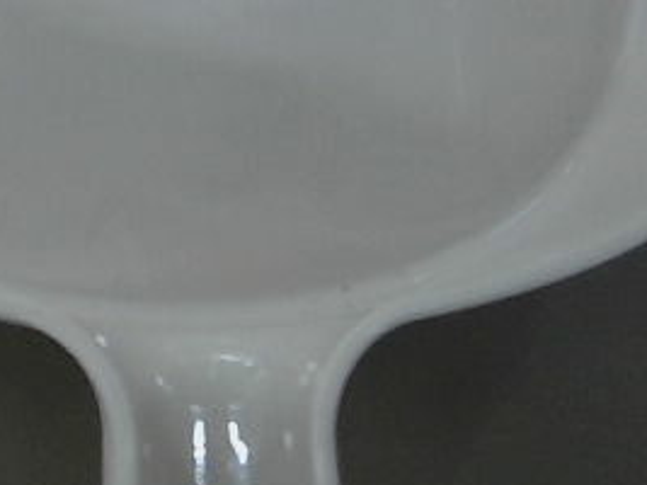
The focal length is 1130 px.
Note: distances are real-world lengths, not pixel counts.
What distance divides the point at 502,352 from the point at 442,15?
73 millimetres

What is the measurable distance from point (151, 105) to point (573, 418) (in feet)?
0.359

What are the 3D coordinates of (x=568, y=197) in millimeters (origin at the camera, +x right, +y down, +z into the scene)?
(45, -9, 220)

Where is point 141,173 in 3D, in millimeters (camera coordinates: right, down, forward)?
(-36, -14, 223)

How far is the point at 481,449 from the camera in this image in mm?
243

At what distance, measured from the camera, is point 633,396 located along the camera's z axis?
253mm

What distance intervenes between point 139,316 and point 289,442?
2.8 centimetres

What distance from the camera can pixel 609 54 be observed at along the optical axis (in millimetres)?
245

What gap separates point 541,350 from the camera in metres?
0.251

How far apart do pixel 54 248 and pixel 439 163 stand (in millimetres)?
80

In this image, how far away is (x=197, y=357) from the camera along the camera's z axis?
162 millimetres

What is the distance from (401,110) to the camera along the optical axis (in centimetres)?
23.8

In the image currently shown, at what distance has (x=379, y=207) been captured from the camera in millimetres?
228

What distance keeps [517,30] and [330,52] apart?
0.040 m

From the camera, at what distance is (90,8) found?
23.0 cm

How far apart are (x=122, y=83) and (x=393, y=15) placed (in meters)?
0.060

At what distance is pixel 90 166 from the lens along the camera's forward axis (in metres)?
0.221

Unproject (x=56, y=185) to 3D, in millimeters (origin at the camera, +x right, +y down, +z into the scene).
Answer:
(-52, -11, 218)
